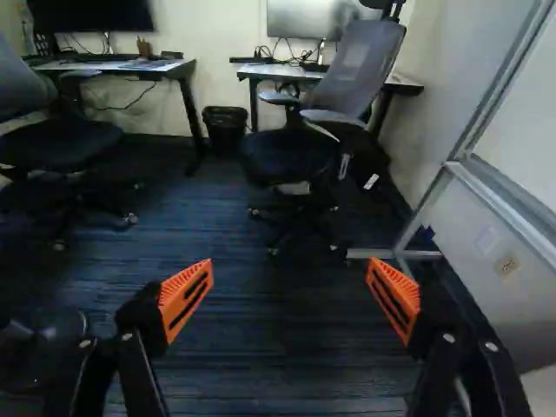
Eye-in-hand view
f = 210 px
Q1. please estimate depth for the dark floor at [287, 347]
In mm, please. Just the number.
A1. 872

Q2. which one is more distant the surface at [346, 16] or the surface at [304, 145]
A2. surface at [346, 16]

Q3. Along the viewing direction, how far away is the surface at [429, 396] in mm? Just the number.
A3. 80

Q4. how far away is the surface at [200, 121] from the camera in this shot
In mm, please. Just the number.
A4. 1980

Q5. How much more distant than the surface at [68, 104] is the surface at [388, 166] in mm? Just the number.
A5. 677

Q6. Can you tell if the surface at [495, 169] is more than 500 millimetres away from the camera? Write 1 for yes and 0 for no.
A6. 1

